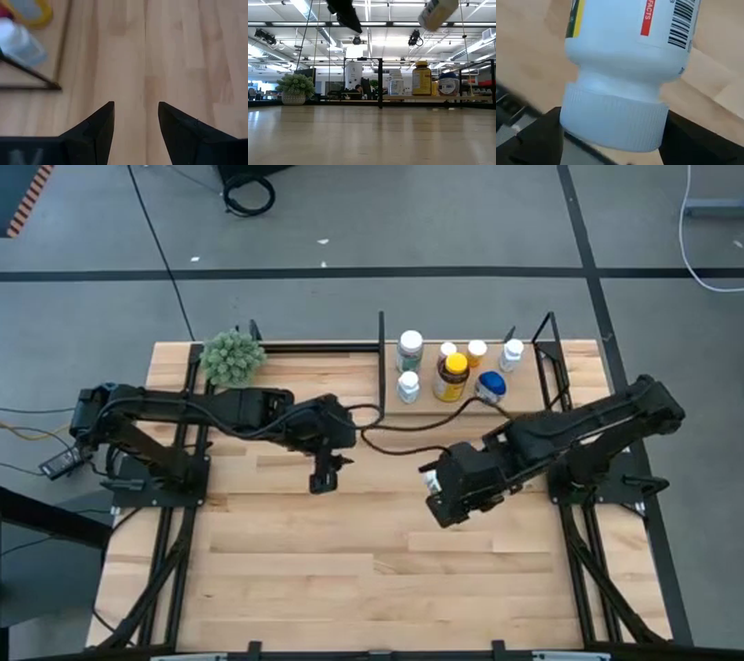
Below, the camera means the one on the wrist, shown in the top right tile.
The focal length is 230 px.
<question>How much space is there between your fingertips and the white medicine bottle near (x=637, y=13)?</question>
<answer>approximately 5.1 centimeters</answer>
